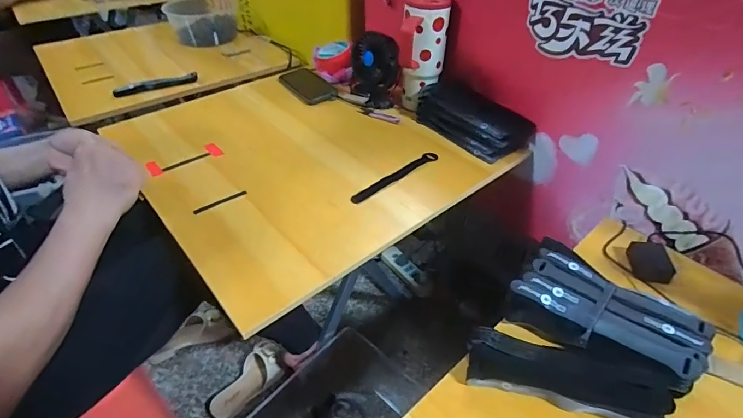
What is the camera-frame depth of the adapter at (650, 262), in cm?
56.0
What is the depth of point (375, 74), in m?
0.839
